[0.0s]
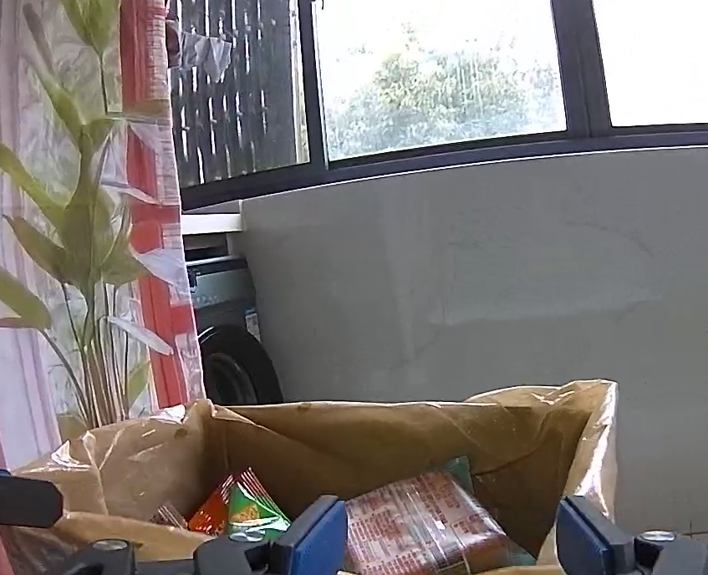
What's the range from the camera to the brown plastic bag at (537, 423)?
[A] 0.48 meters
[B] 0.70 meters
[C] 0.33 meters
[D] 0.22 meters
C
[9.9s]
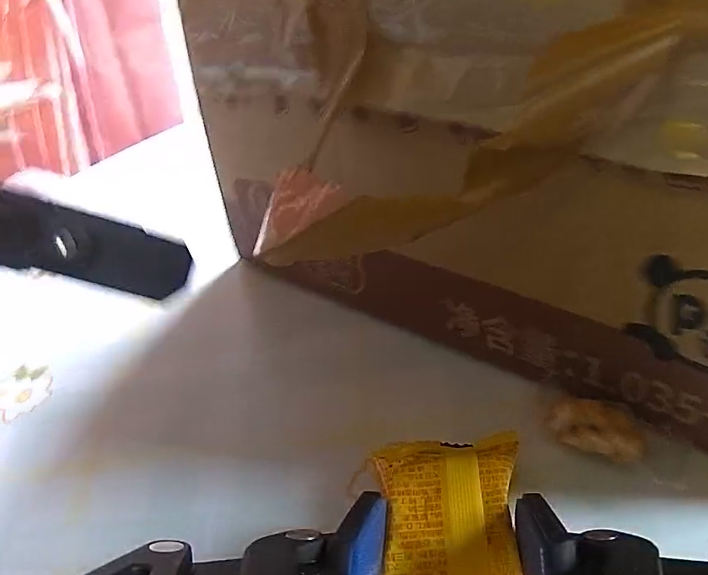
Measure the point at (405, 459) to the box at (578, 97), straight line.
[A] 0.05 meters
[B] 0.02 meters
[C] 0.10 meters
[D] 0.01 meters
C
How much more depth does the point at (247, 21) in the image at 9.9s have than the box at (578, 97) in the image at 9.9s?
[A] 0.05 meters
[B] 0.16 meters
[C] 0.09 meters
C
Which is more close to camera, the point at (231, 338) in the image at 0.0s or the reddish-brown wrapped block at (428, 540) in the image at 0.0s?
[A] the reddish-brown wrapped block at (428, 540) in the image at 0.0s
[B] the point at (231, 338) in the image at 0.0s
A
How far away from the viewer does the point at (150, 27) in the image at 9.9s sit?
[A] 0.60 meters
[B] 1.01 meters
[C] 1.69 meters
A
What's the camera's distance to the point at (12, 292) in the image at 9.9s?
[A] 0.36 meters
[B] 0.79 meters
A
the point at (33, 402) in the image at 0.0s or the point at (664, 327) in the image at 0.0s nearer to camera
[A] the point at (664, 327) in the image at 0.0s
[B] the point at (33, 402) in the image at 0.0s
B
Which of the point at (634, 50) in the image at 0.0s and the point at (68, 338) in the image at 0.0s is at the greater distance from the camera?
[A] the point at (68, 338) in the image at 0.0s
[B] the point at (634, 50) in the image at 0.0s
B
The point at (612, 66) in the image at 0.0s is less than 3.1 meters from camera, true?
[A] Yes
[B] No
A
